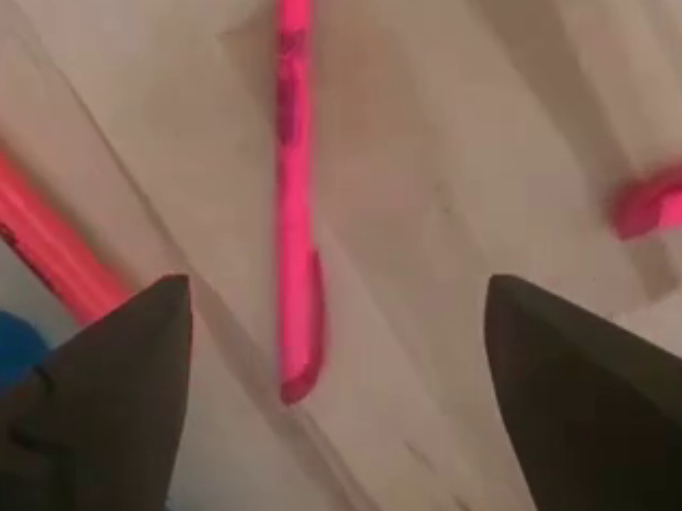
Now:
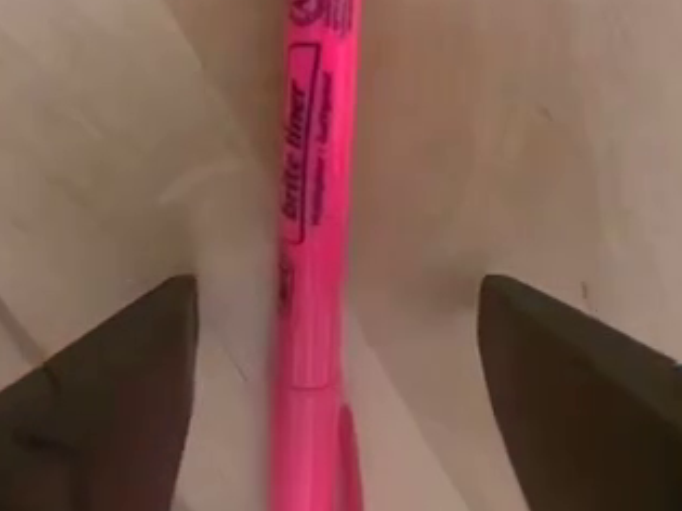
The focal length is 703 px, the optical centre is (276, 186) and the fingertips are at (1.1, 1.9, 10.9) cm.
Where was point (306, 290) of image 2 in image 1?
[292, 176]
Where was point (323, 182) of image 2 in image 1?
[297, 127]
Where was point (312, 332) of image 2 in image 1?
[296, 197]
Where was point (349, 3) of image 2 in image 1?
[303, 43]
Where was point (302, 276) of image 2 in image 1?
[289, 170]
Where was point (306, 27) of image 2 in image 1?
[285, 55]
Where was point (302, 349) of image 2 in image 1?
[291, 206]
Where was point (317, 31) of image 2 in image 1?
[289, 57]
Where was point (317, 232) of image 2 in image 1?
[296, 150]
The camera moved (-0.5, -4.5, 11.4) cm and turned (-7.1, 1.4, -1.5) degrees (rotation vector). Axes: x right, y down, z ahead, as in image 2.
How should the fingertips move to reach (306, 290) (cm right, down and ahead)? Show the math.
Match in image 1: (292, 176)
Lens distortion: small
With the camera's turn undone = (292, 176) rotated by (7.1, -1.4, 1.5) degrees = (276, 88)
Disparity in y = 88 - 290 = -202 px
Pixels from centre = 88 - 186 = -98 px
Depth = (focal length × move down - pixels from centre × move ahead) / disparity = (703 × (-4.5) - (-98) × 11.4) / (-202) = (-3163.5 - (-1117.2)) / (-202) = -2046.3 / (-202) = 10.1 cm
Right of the camera = (x - centre x) × depth / focal length = (306 - 276) × 10.1 / 703 = 0.4 cm
Down from the camera = (y - centre y) × depth / focal length = (290 - 186) × 10.1 / 703 = 1.5 cm
Offset = (right, down, depth) - fingertips = (0.4, 1.5, 10.1) - (1.1, 1.9, 10.9) = (-0.7, -0.4, -0.8) cm
Is that point where the fingertips would close? yes
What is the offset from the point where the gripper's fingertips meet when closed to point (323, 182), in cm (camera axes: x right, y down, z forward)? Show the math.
Match in image 1: (297, 127)
Lens distortion: small
With the camera's turn undone = (297, 127) rotated by (7.1, -1.4, 1.5) degrees = (283, 38)
Disparity in y = 38 - 182 = -144 px
Pixels from centre = 38 - 186 = -148 px
Depth = (focal length × move down - pixels from centre × move ahead) / disparity = (703 × (-4.5) - (-148) × 11.4) / (-144) = (-3163.5 - (-1687.2)) / (-144) = -1476.3 / (-144) = 10.3 cm
Right of the camera = (x - centre x) × depth / focal length = (323 - 276) × 10.3 / 703 = 0.7 cm
Down from the camera = (y - centre y) × depth / focal length = (182 - 186) × 10.3 / 703 = -0.1 cm
Offset = (right, down, depth) - fingertips = (0.7, -0.1, 10.3) - (1.1, 1.9, 10.9) = (-0.4, -2.0, -0.6) cm
Is that point where the fingertips would close? no
